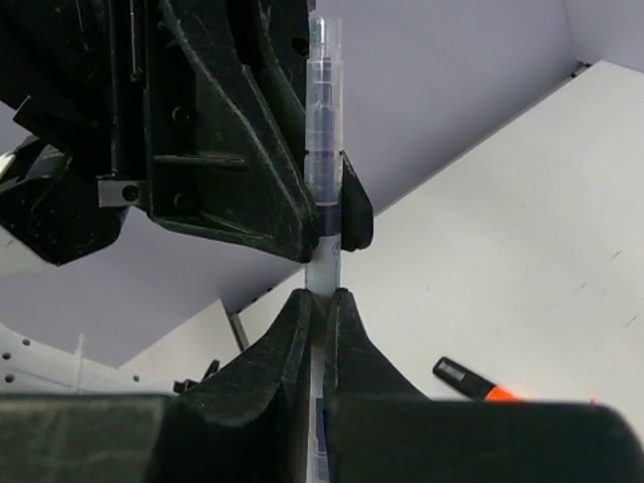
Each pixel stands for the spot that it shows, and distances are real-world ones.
Distance (the point at column 157, row 125, the point at column 78, row 379) ... 36.7 centimetres
sensor-to-point at column 161, row 98 distance ... 18.2 centimetres
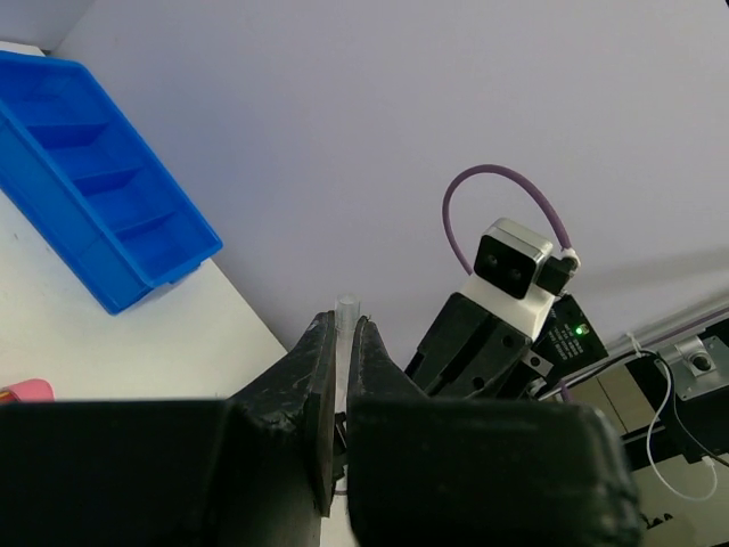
Distance (the point at column 160, row 332, the point at column 264, row 319) ... 28.6 centimetres
sensor-to-point at column 44, row 62 distance ... 60.9 centimetres
